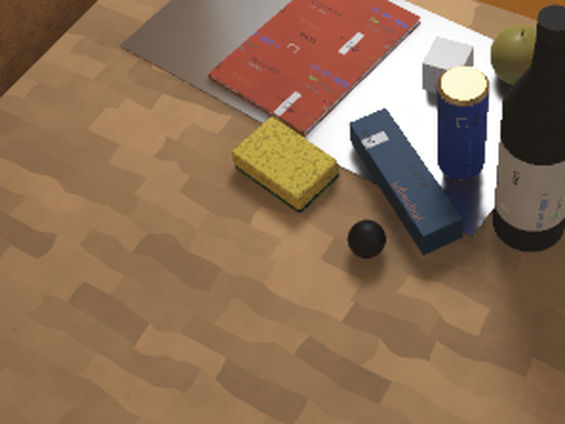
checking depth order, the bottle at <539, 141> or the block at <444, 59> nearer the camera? bottle
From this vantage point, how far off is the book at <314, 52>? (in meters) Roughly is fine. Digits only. 1.17
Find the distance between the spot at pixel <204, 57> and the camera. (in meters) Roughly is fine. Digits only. 1.20
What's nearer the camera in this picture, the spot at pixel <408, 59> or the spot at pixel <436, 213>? spot at pixel <436, 213>
